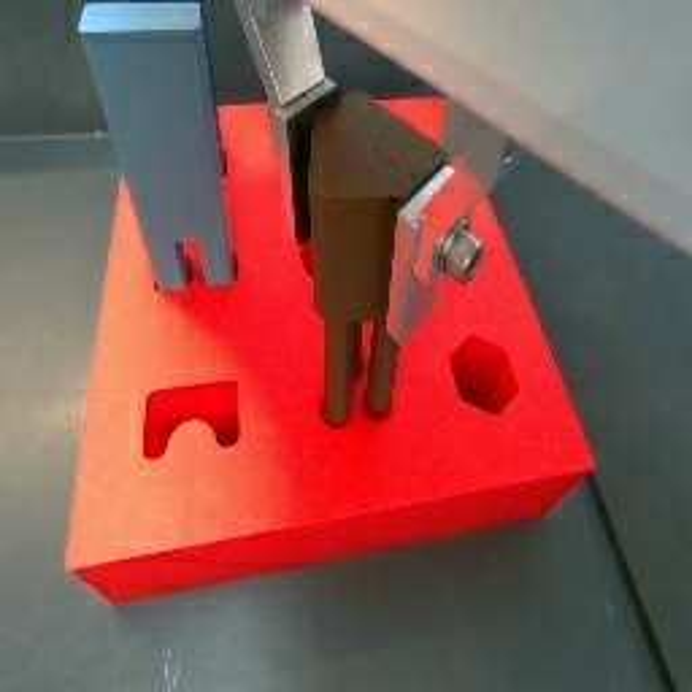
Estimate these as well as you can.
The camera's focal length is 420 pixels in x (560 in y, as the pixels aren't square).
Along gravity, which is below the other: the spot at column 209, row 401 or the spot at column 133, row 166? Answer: the spot at column 209, row 401
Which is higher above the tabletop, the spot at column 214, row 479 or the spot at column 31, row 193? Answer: the spot at column 214, row 479
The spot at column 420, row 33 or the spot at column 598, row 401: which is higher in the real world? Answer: the spot at column 420, row 33
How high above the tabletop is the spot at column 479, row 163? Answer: 6.5 inches
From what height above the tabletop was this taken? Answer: 8.8 inches
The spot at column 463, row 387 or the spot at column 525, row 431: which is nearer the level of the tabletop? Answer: the spot at column 463, row 387
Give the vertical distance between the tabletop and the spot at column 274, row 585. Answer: 0.0 inches
